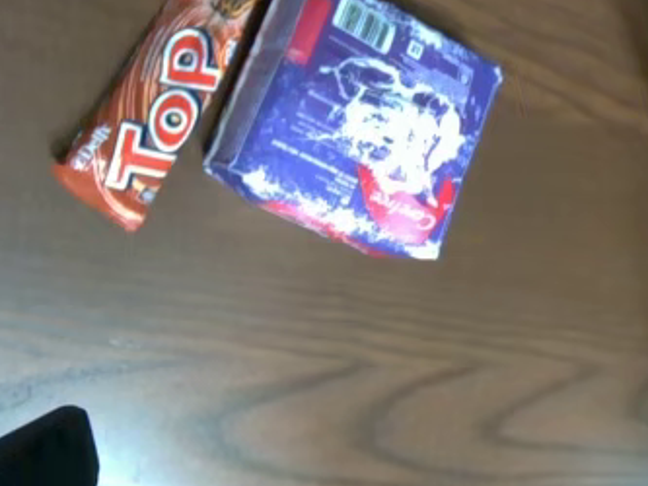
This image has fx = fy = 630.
**Question:** Which way should I push the purple snack pack to get it farther from the red snack packet at (113, 168): left or right, from the camera's view?
a) right
b) left
**Answer:** a)

**Question:** Which side of the purple snack pack is the inner side, facing the red snack packet at (113, 168), in the image, left or right?
a) left
b) right
**Answer:** a)

